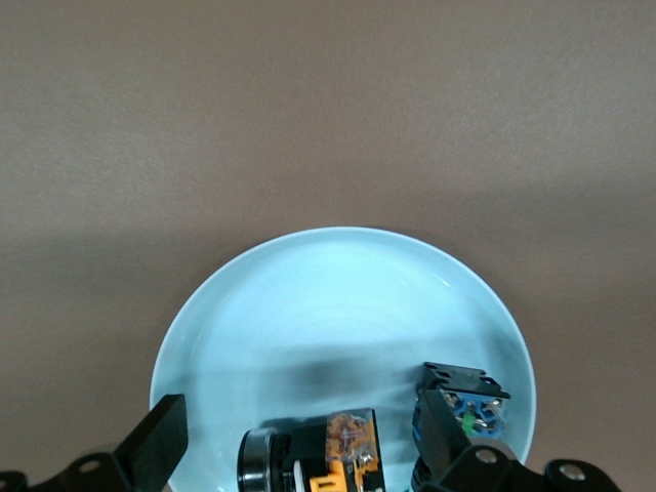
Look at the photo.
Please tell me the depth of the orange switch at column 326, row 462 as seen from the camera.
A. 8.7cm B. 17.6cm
B. 17.6cm
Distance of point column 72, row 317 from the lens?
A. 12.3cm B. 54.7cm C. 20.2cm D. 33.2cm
C. 20.2cm
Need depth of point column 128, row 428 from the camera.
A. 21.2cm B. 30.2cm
A. 21.2cm
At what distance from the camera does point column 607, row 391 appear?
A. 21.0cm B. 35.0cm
A. 21.0cm
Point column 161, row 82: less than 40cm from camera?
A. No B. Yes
B. Yes
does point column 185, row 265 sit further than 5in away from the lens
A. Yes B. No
A. Yes
